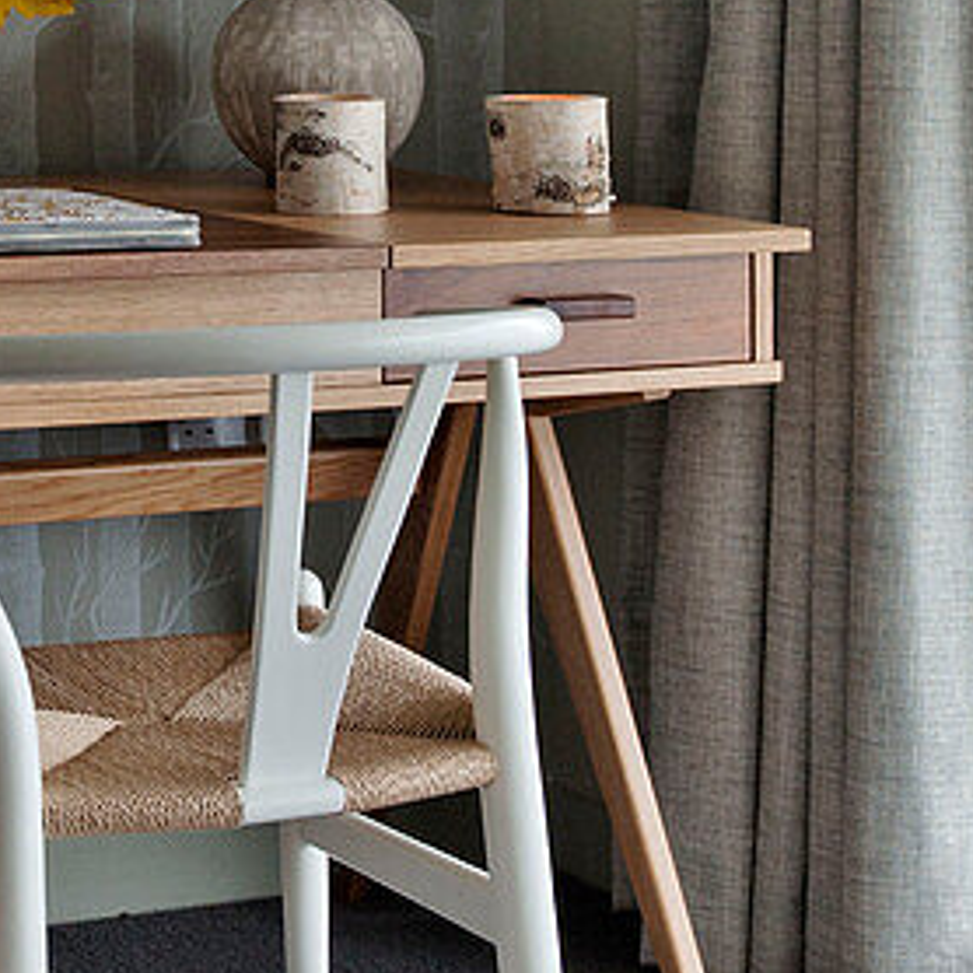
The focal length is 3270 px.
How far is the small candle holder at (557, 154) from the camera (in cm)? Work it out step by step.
Endpoints: (488, 154), (610, 154)
True span ≈ 11.2 cm
Span in the image = 610 - 488 = 122 px
Distance = focal length * true span / span in the image = 3270 * 11.2 / 122 = 300.2 cm
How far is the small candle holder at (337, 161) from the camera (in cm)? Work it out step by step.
Endpoints: (330, 93), (330, 216)
True span ≈ 11.0 cm
Span in the image = 216 - 93 = 123 px
Distance = focal length * true span / span in the image = 3270 * 11.0 / 123 = 292.4 cm
